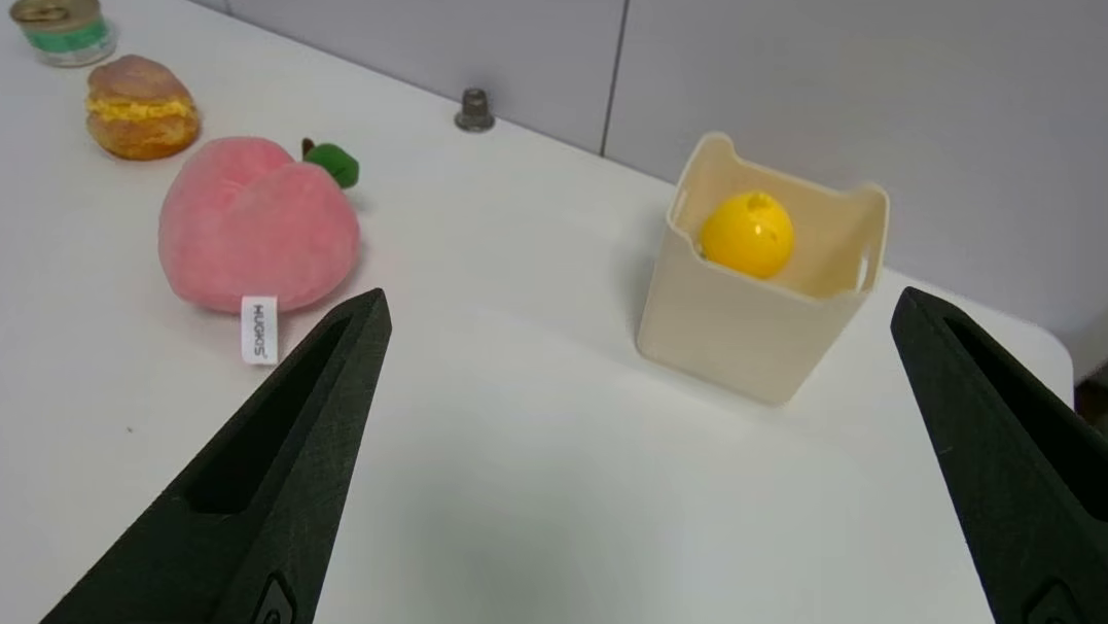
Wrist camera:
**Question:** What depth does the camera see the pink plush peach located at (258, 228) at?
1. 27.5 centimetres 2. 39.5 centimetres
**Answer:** 2. 39.5 centimetres

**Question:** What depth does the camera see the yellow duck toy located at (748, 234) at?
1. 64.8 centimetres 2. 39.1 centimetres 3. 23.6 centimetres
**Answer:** 2. 39.1 centimetres

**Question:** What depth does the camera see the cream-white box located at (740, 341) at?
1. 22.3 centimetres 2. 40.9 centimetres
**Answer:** 2. 40.9 centimetres

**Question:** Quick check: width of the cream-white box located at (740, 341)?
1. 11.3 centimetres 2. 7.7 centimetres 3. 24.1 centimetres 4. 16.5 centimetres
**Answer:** 1. 11.3 centimetres

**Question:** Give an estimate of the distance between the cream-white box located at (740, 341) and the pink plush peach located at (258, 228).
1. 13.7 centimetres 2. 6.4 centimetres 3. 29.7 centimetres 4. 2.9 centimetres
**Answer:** 3. 29.7 centimetres

